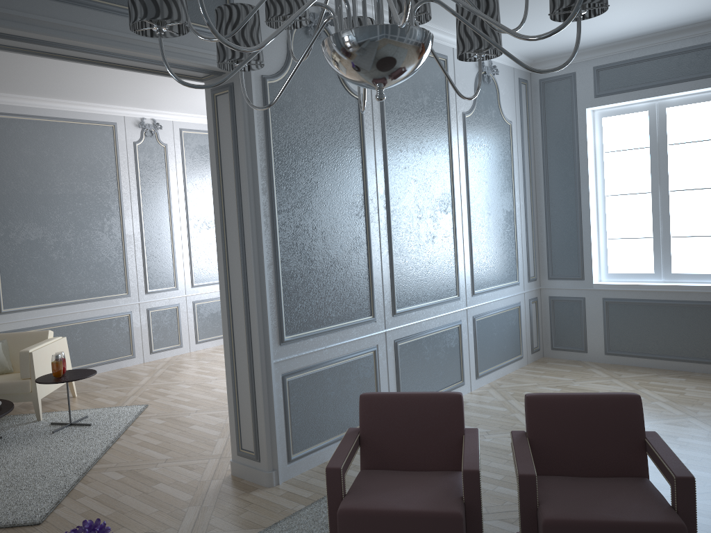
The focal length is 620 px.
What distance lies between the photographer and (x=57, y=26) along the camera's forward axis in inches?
96.8

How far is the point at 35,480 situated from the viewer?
11.6ft

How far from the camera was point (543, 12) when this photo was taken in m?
4.25

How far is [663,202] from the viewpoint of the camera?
5197 millimetres

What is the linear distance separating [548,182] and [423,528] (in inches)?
165

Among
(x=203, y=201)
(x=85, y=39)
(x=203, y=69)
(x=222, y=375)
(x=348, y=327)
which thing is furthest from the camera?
(x=203, y=201)

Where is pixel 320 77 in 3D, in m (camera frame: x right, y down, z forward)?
(-0.20, -1.04, 3.58)

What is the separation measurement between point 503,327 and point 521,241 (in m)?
0.82

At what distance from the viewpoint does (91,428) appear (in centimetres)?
445

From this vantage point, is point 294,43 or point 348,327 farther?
point 348,327

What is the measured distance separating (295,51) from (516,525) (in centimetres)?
266

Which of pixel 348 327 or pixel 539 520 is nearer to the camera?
pixel 539 520

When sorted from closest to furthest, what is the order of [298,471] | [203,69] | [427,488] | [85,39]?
[427,488]
[85,39]
[203,69]
[298,471]

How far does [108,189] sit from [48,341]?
1918 mm

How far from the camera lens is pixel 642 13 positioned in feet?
14.5

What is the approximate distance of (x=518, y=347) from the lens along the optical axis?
5446mm

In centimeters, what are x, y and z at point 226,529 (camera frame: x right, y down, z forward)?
(-59, 126, 284)

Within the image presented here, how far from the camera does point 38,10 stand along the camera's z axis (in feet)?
7.86

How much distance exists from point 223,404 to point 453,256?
2.16m

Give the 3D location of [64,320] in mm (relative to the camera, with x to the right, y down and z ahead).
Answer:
(-2862, 634, 6050)

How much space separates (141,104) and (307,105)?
358 centimetres

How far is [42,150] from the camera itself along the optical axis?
19.4 ft

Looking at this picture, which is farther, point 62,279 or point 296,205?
point 62,279
